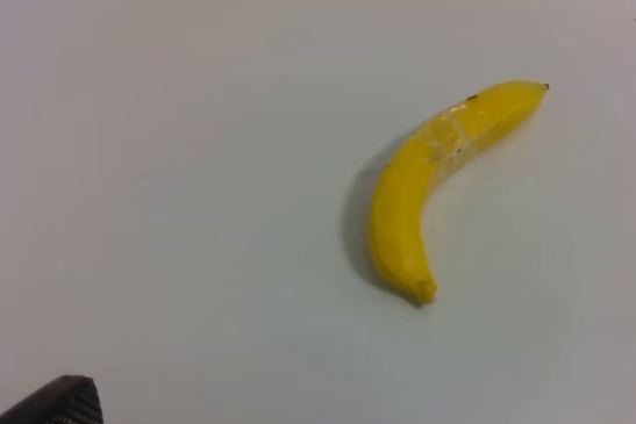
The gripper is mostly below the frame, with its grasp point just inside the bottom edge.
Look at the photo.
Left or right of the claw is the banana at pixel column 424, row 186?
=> right
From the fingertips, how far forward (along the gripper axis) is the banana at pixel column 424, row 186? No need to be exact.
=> 0.31 m
